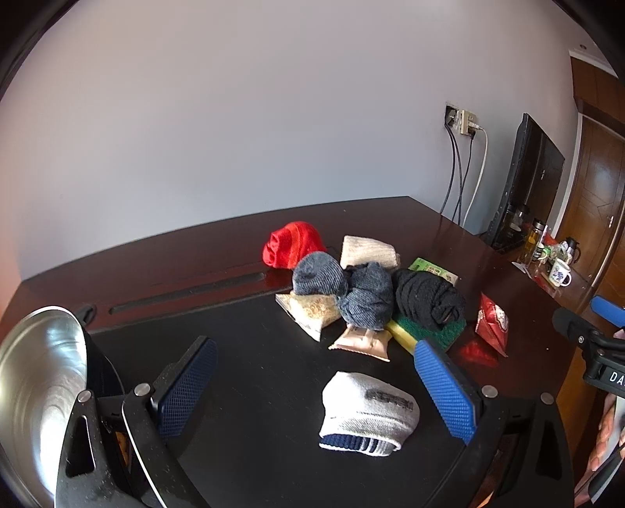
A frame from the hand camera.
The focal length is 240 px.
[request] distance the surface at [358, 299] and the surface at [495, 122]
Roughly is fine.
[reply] Around 35 inches.
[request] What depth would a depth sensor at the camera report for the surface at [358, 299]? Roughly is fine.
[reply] It's about 8 inches away.
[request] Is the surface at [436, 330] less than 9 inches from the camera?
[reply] Yes
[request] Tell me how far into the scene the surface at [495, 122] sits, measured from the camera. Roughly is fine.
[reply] I'd estimate 22 inches.
